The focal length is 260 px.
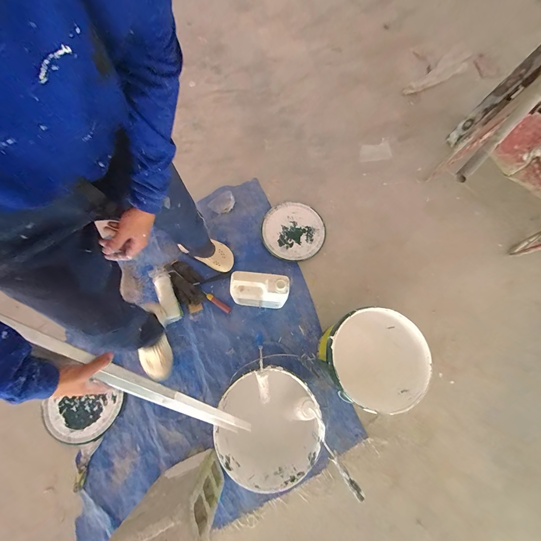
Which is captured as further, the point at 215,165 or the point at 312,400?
the point at 215,165

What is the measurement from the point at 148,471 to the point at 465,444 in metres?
1.200

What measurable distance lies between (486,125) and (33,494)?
7.772 ft

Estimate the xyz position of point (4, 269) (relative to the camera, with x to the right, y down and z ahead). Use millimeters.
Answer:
(-423, -1, 411)

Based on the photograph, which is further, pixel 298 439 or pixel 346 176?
pixel 346 176

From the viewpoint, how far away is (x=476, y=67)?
5.194ft

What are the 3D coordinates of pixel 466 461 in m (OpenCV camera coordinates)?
(0.748, 0.732, 0.989)

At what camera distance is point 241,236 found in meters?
1.182

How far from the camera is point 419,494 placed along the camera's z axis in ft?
3.134

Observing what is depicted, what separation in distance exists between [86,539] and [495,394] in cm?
159.2

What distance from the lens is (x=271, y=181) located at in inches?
50.51

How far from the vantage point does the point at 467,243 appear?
1.241m

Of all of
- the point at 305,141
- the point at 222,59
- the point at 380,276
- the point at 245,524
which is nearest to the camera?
the point at 245,524

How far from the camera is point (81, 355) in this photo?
43.3 centimetres

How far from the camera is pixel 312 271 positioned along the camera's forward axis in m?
1.157

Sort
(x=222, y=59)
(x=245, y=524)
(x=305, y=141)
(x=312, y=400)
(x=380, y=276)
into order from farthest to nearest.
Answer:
(x=222, y=59)
(x=305, y=141)
(x=380, y=276)
(x=245, y=524)
(x=312, y=400)

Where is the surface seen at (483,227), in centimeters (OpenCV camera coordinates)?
(106.8, -21.7, 129.5)

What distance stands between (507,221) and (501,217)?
0.034 metres

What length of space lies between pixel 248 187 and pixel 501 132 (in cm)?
92.1

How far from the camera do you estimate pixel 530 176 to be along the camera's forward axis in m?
0.988

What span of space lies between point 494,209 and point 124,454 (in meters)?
1.957

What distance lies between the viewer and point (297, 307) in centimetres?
110.7

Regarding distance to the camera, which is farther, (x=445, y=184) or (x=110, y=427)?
(x=445, y=184)
